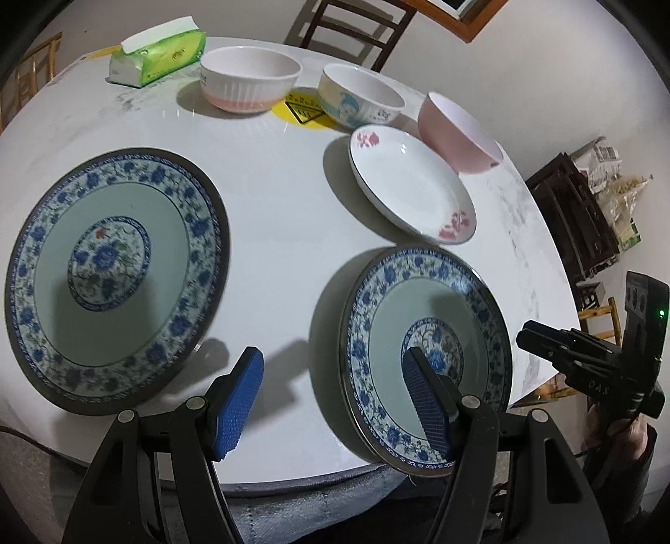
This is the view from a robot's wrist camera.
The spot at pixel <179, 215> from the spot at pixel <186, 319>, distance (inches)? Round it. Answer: 3
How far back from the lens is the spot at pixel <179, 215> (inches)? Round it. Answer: 6
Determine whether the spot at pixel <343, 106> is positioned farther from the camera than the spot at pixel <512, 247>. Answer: no
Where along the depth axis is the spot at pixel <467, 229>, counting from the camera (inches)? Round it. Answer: 10
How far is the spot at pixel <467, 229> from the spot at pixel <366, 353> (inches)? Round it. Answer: 7
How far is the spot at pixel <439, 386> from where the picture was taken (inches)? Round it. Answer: 3
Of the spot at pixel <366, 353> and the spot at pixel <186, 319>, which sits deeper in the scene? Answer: spot at pixel <366, 353>
